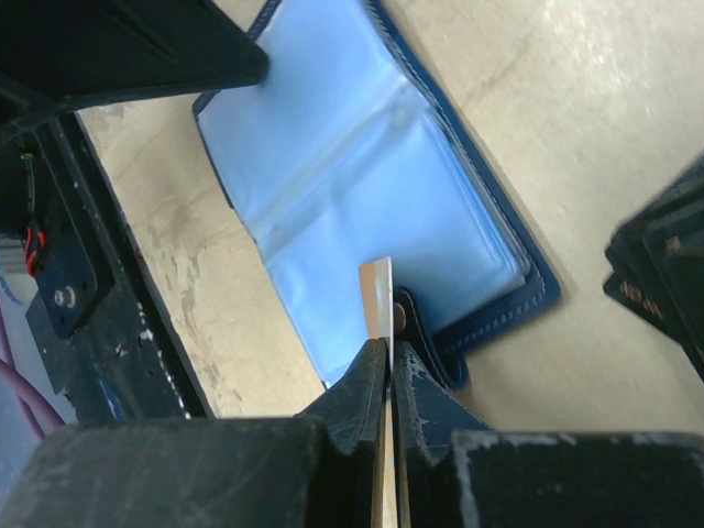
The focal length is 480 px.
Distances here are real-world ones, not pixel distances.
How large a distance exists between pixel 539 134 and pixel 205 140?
15.4cm

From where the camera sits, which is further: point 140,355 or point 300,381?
point 140,355

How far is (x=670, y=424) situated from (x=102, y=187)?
1.009 feet

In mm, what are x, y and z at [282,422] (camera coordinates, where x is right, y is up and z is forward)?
(-5, -11, 35)

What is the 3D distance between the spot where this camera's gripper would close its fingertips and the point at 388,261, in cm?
2.9

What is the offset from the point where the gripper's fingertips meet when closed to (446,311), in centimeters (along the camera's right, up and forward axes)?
(1.8, 1.3, 0.6)

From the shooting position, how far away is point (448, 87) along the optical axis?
0.506 ft

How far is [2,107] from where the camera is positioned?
0.133 m

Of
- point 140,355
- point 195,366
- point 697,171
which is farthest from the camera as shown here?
point 140,355

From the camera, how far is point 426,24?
0.516 feet

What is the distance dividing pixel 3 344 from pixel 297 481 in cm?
44.8

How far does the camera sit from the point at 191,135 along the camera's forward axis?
240 millimetres

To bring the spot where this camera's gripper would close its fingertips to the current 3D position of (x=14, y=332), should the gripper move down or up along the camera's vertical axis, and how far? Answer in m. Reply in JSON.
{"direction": "down", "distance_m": 0.024}

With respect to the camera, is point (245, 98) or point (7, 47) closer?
point (7, 47)

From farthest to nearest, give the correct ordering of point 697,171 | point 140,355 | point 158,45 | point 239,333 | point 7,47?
point 140,355 → point 239,333 → point 158,45 → point 7,47 → point 697,171

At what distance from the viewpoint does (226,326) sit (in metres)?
0.237

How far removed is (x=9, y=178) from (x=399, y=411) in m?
0.312

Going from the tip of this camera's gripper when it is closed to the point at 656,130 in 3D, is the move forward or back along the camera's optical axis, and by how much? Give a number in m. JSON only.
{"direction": "back", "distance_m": 0.029}

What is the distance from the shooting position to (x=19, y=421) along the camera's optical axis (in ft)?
1.285

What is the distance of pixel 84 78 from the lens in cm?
14.7

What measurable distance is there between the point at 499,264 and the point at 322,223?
0.245 feet

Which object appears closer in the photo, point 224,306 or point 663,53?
point 663,53

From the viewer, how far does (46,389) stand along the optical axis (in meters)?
0.358

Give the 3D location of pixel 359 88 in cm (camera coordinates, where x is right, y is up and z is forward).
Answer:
(0.3, 6.0, 16.5)

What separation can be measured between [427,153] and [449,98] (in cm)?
2.1

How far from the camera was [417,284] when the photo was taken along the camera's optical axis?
0.159m

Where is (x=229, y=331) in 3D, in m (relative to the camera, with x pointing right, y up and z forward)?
(-0.058, -0.033, 0.236)
